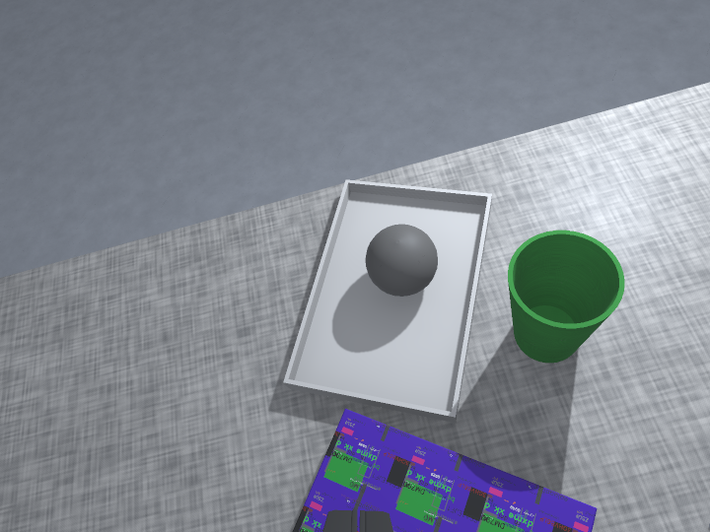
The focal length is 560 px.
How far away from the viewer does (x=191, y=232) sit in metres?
0.530

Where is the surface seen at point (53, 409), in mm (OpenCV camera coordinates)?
(-250, 119, 466)

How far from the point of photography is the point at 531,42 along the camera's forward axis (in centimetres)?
179.6

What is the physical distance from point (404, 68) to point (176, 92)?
0.808 meters

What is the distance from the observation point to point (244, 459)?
0.418m

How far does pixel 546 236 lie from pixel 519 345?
9.6cm

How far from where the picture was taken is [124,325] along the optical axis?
493mm

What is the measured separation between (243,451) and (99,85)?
6.654ft

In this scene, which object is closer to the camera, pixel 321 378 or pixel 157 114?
pixel 321 378

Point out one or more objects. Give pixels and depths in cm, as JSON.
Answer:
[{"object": "cup", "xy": [561, 293], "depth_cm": 41.2}, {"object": "tray", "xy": [381, 328], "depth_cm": 44.7}, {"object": "ball", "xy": [401, 260], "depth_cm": 41.2}]

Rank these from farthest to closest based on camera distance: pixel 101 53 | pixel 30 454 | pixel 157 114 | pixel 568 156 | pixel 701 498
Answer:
pixel 101 53 > pixel 157 114 > pixel 568 156 > pixel 30 454 > pixel 701 498

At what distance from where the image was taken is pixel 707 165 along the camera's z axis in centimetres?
47.0

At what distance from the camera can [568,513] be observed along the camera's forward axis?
34.2 centimetres

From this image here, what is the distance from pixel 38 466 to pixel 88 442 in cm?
4.2

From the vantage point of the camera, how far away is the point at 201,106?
1.918 metres

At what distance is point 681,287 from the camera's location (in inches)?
16.69

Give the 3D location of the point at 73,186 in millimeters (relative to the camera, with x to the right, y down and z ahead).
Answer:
(-925, -261, 1840)

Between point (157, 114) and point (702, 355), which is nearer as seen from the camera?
point (702, 355)
